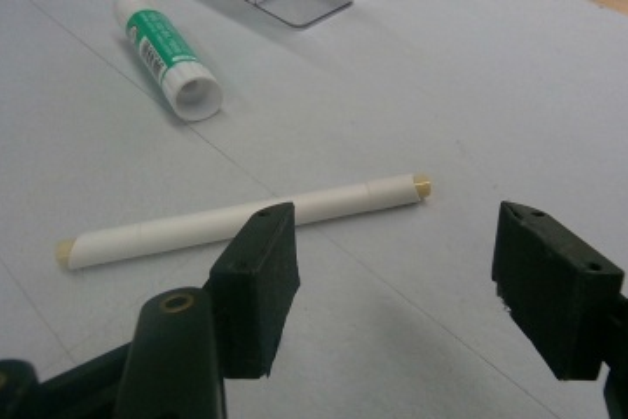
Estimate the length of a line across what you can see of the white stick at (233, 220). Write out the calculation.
Actual size ≈ 14.6 cm
Edge pixels: (56, 255), (429, 183)
Size in pixels = √((429 - 56)² + (255 - 183)²) = 380 px
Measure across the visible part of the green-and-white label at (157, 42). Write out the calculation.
Actual size ≈ 2.1 cm
Edge pixels: (140, 53), (176, 31)
Size in pixels = √((176 - 140)² + (53 - 31)²) = 42 px
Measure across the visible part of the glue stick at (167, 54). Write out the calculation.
Actual size ≈ 2.2 cm
Edge pixels: (148, 67), (185, 44)
Size in pixels = √((185 - 148)² + (67 - 44)²) = 44 px
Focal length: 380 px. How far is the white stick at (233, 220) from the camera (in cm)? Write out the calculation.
Depth = focal length · actual size / size in pixels = 380 · 14.6 / 380 = 14.6 cm
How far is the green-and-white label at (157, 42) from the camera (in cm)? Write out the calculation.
Depth = focal length · actual size / size in pixels = 380 · 2.1 / 42 = 19.0 cm
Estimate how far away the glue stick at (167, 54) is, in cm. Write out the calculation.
Depth = focal length · actual size / size in pixels = 380 · 2.2 / 44 = 19.0 cm
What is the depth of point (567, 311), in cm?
7.1
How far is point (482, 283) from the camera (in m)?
0.152
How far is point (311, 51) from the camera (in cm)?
23.7
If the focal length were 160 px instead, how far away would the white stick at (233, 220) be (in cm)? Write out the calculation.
Depth = focal length · actual size / size in pixels = 160 · 14.6 / 380 = 6.1 cm
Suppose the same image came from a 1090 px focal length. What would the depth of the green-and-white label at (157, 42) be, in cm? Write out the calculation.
Depth = focal length · actual size / size in pixels = 1090 · 2.1 / 42 = 54.5 cm
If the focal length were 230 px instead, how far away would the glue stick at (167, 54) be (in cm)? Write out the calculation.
Depth = focal length · actual size / size in pixels = 230 · 2.2 / 44 = 11.5 cm
